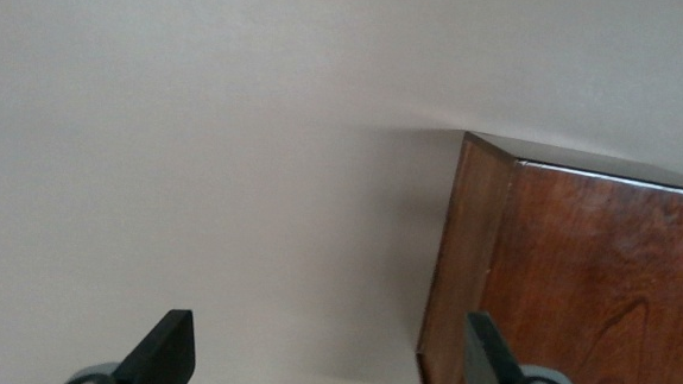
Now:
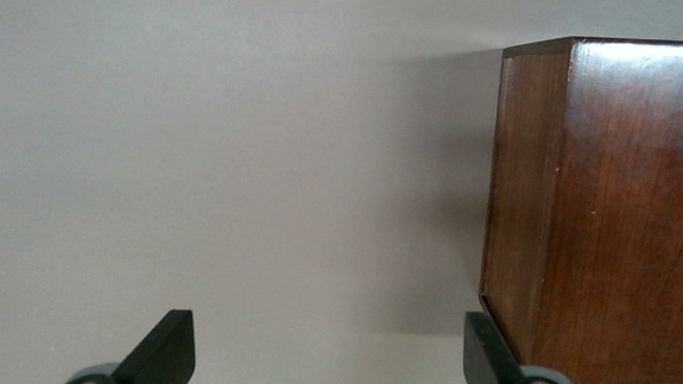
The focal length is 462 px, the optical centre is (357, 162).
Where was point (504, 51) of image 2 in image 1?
[465, 133]
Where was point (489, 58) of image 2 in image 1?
[452, 137]
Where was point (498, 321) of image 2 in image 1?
[428, 380]
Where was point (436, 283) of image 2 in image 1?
[377, 335]
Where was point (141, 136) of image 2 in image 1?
[113, 161]
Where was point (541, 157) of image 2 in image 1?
[478, 251]
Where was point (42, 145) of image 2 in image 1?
[12, 157]
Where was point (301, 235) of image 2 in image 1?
[254, 275]
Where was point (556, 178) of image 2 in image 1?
[486, 278]
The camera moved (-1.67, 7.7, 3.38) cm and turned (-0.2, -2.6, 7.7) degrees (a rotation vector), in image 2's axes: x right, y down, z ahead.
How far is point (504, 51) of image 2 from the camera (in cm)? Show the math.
Match in image 1: (465, 133)
Lens distortion: small
Corrected for the turn = (465, 133) rotated by (0.2, 2.6, -7.7) degrees = (482, 115)
Disparity in y = 115 - 51 = 64 px
Pixels from centre = 115 - 162 = -47 px
Depth = (focal length * move down - pixels from centre * move ahead) / disparity = (462 * 7.7 - (-47) * 3.38) / 64 = (3557.4 - (-158.86)) / 64 = 3716.26 / 64 = 58.1 cm
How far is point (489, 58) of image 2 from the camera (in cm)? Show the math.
Match in image 1: (452, 137)
Lens distortion: small
Corrected for the turn = (452, 137) rotated by (0.2, 2.6, -7.7) degrees = (470, 121)
Disparity in y = 121 - 58 = 63 px
Pixels from centre = 121 - 162 = -41 px
Depth = (focal length * move down - pixels from centre * move ahead) / disparity = (462 * 7.7 - (-41) * 3.38) / 63 = (3557.4 - (-138.58)) / 63 = 3695.98 / 63 = 58.7 cm
